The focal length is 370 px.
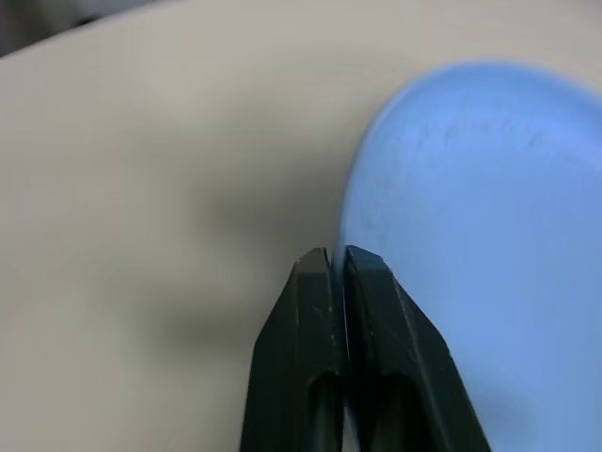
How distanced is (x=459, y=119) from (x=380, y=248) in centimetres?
7.0

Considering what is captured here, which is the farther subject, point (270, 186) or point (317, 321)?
point (270, 186)

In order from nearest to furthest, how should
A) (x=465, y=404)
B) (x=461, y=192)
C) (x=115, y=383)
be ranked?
1. (x=465, y=404)
2. (x=115, y=383)
3. (x=461, y=192)

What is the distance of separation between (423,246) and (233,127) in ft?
0.307

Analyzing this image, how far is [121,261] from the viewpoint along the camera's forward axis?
121 millimetres

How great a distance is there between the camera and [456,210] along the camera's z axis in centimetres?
13.9

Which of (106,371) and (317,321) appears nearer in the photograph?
(317,321)

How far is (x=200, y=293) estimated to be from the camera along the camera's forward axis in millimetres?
121

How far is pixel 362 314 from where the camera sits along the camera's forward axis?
0.069 m

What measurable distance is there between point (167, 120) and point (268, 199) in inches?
2.25

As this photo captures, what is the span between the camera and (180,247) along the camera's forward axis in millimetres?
129

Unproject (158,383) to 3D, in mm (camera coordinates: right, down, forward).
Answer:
(-40, 44, 104)

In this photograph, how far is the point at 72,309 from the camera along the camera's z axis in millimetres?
111

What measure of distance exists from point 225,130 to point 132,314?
85mm

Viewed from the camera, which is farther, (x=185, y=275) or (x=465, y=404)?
(x=185, y=275)

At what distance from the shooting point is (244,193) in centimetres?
14.5

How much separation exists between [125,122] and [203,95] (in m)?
0.037

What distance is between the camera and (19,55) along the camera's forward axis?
155 millimetres

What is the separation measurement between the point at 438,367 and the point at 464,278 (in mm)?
75

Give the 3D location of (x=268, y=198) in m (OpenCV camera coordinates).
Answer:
(-0.013, -0.011, 0.144)

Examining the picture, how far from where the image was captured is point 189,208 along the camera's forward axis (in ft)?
0.451

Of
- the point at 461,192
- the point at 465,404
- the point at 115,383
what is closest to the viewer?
the point at 465,404

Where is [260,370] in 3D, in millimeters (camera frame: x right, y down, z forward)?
(-7, 24, 62)
